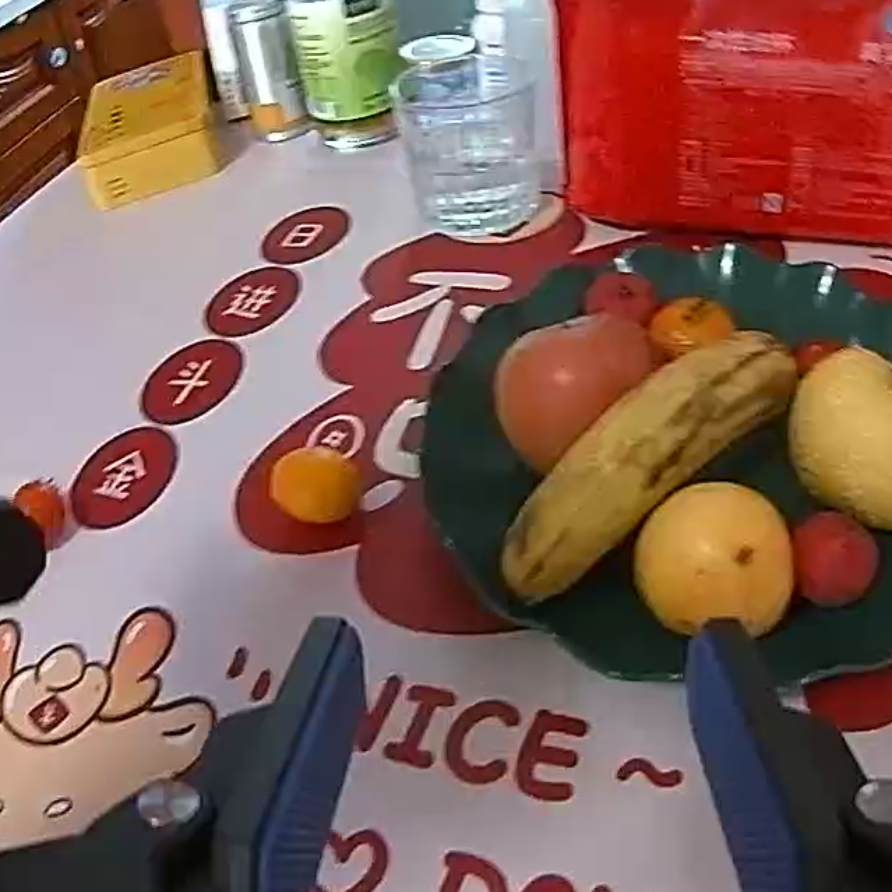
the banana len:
13 centimeters.
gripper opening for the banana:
3 centimeters.
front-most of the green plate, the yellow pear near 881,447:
The yellow pear.
